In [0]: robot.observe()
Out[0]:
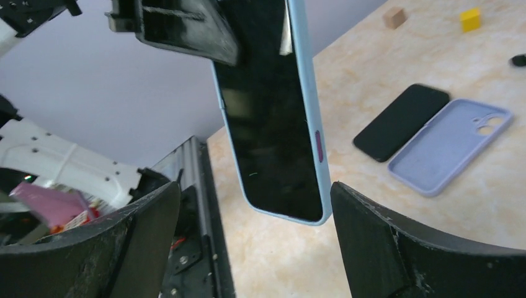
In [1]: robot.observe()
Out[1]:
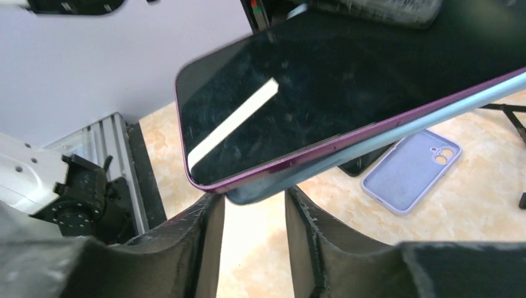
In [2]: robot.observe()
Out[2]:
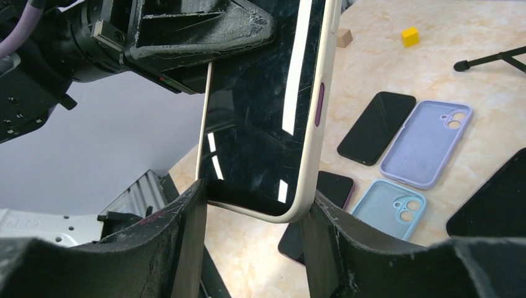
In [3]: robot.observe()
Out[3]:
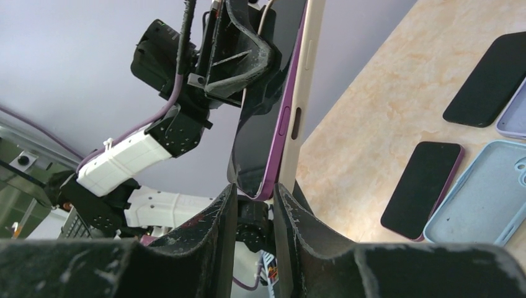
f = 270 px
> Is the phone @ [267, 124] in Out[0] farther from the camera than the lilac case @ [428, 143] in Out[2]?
nope
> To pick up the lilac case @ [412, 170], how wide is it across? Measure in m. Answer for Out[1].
0.080 m
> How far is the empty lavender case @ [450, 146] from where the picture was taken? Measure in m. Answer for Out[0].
0.353 m
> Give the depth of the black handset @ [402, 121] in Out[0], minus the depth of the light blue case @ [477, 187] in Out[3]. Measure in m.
0.091 m
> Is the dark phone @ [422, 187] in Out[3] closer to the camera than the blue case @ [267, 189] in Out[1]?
nope
